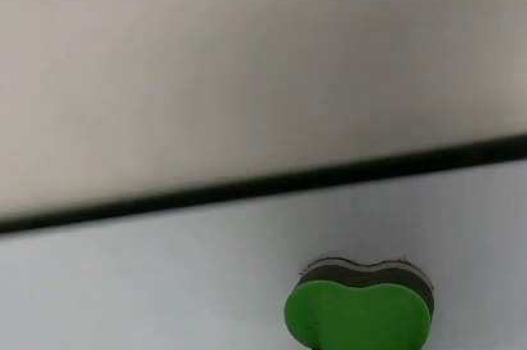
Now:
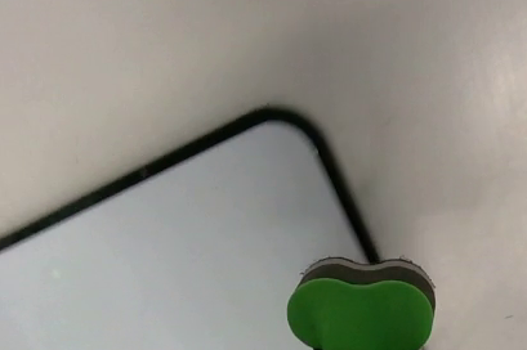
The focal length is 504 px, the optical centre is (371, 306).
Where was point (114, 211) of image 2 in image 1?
[358, 199]
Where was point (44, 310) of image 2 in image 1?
[201, 302]
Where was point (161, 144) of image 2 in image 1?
[475, 124]
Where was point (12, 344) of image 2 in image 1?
[140, 331]
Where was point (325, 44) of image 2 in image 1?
out of view
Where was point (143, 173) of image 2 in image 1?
[428, 157]
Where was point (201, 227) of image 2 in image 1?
[479, 249]
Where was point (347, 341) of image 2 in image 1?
moved
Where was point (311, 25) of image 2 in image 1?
out of view
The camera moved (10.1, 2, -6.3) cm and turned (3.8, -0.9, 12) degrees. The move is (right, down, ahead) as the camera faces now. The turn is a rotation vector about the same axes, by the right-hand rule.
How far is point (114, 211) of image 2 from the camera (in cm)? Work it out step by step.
Match in image 1: (358, 199)
Lens distortion: small
Without the rotation = (358, 199) rotated by (-3.8, 0.9, -12) degrees = (348, 237)
Shift in x = 348 - 114 = 234 px
Pixels from centre = 348 - 371 = -23 px
Depth = (focal length * move right - pixels from centre * move ahead) / shift = (504 * 10.1 - (-23) * (-6.3)) / 234 = (5090.4 - 144.9) / 234 = 4945.5 / 234 = 21.1 cm
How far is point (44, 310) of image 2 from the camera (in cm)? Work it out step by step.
Match in image 1: (201, 302)
Lens distortion: small
Without the rotation = (201, 302) rotated by (-3.8, 0.9, -12) degrees = (215, 370)
Shift in x = 215 - 44 = 171 px
Pixels from centre = 215 - 371 = -156 px
Depth = (focal length * move right - pixels from centre * move ahead) / shift = (504 * 10.1 - (-156) * (-6.3)) / 171 = (5090.4 - 982.8) / 171 = 4107.6 / 171 = 24.0 cm
